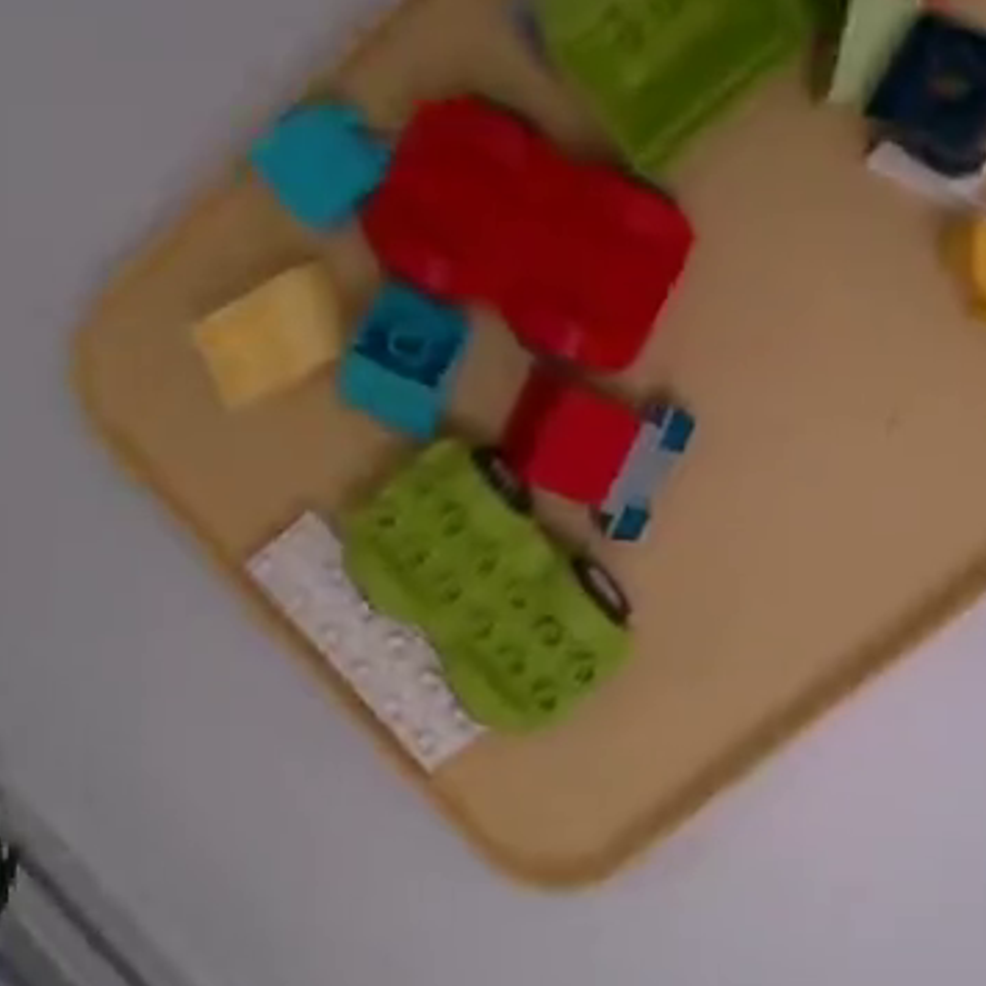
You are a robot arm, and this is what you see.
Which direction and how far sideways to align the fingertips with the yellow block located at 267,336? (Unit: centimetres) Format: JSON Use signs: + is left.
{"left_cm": 8.3}
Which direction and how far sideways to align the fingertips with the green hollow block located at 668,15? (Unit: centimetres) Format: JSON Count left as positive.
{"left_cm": -4.4}
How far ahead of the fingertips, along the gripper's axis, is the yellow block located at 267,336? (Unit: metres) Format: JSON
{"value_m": 0.259}
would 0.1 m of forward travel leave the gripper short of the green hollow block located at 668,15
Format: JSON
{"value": true}
